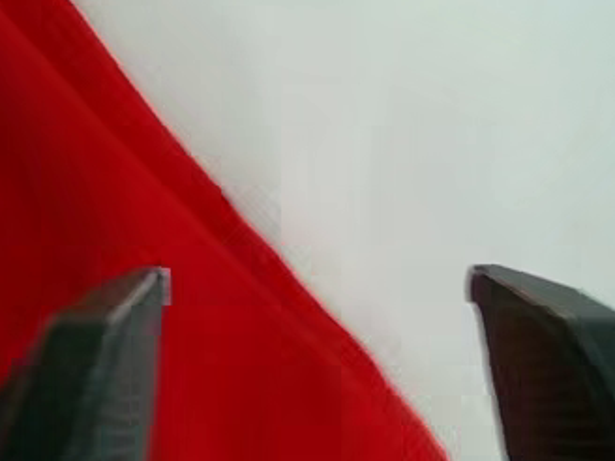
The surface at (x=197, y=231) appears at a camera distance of 15.3 cm.
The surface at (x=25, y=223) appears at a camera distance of 15.1 cm.
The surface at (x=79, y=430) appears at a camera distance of 6.4 cm.
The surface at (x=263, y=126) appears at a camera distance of 15.9 cm.
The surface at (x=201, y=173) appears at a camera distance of 15.5 cm.
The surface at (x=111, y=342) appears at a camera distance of 7.4 cm.
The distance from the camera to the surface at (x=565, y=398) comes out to 7.4 cm.
